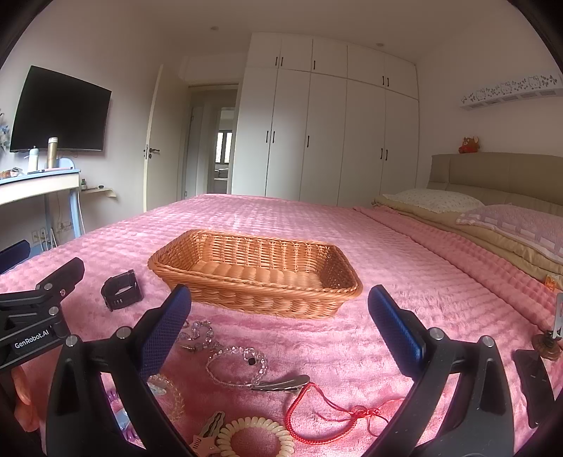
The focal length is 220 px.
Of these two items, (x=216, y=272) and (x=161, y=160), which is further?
(x=161, y=160)

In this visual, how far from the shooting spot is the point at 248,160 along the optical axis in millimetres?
2106

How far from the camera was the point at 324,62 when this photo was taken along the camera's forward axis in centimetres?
184.3

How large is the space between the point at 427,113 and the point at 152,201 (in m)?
3.310

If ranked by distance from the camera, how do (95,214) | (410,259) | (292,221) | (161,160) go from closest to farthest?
(410,259) < (292,221) < (95,214) < (161,160)

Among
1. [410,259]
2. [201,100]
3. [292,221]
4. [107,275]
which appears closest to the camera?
[107,275]

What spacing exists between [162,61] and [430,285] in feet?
9.858

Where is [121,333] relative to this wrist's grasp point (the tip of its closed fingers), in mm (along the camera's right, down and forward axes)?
(-61, 3, -71)

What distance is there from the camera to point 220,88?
2517 mm

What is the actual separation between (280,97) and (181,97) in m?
1.448

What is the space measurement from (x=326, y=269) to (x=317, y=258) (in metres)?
0.032

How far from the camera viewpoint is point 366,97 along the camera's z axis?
1.934m

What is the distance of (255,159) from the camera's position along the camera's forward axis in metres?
2.107

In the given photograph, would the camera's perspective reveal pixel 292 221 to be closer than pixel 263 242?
No

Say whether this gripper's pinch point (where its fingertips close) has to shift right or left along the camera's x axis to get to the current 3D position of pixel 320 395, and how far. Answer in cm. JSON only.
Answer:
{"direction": "right", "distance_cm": 3.5}

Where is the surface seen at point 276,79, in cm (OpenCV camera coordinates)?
(-4.4, -158.0, 190.4)

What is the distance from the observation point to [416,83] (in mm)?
1834

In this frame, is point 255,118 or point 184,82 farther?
point 184,82

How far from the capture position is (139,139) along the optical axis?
1.769 metres

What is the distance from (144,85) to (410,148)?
3013 millimetres

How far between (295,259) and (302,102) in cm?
207.9

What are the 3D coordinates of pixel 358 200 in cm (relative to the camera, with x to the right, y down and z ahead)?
(83.3, -29.5, 220.3)

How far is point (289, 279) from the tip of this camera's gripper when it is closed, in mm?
242

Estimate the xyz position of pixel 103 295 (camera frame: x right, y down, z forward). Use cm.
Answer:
(-23.3, 8.8, 20.5)

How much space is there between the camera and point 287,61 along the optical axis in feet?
6.061

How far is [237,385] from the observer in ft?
0.516

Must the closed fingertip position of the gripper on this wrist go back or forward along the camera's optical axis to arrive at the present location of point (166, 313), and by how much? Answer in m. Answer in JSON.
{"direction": "back", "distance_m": 0.052}
